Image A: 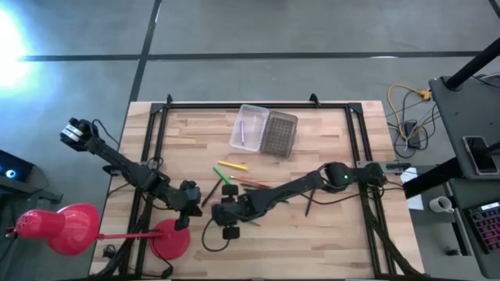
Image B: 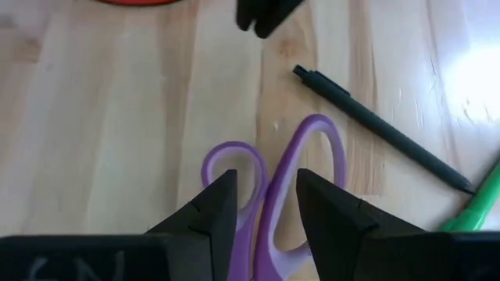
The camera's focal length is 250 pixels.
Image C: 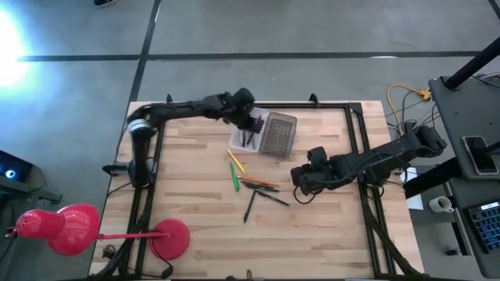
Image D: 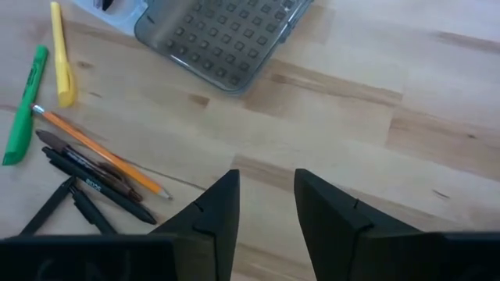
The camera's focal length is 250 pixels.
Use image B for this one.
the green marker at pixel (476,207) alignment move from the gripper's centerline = Right 14.0 centimetres, then down 4.3 centimetres
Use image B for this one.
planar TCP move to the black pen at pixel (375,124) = Right 7.6 centimetres, then up 0.5 centimetres
